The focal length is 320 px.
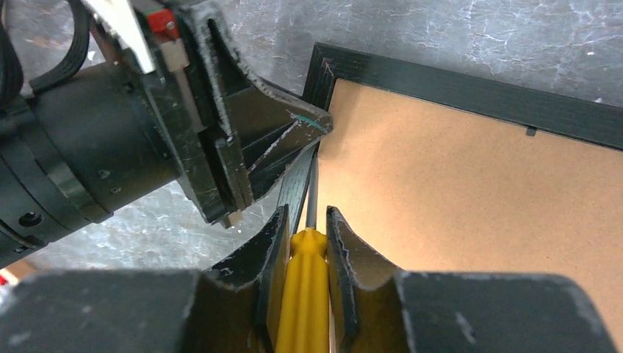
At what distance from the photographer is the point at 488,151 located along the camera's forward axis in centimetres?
18.3

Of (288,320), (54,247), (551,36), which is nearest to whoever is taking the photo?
(288,320)

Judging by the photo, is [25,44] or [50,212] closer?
[50,212]

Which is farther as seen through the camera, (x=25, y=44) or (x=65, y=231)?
(x=25, y=44)

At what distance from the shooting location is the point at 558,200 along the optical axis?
17.5 cm

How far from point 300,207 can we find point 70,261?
329 mm

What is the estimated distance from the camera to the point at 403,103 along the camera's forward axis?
0.645 feet

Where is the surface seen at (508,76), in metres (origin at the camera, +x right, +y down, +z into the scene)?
(0.119, -0.060, 0.188)

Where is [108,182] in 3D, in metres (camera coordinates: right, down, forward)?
(-0.080, 0.002, 0.124)

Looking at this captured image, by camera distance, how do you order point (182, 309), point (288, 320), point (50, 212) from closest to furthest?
point (182, 309) < point (288, 320) < point (50, 212)

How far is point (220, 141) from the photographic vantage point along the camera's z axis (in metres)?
0.140

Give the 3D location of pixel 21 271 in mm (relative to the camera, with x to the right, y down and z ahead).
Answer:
(-392, 128, 429)

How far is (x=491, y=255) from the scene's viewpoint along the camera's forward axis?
0.193 metres

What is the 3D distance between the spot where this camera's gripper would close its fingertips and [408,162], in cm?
8.7

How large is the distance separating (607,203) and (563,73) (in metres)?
0.075

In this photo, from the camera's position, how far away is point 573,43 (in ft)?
0.573

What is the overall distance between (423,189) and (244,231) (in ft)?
0.516

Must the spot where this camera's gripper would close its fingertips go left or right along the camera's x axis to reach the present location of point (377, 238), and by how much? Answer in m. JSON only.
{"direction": "right", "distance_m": 0.048}

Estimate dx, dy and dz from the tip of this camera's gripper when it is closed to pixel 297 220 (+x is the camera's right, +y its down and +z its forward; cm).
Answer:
(-0.8, 1.6, 9.4)

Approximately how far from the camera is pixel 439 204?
199 millimetres

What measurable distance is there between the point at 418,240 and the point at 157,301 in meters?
0.198

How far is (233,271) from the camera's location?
0.075 meters

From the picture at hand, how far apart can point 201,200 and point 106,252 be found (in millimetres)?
286

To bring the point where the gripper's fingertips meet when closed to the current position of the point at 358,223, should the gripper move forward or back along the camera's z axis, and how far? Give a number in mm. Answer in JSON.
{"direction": "forward", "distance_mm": 71}

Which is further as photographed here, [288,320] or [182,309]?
[288,320]

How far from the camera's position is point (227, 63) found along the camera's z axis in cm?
13.1

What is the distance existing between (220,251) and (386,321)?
27.9 centimetres
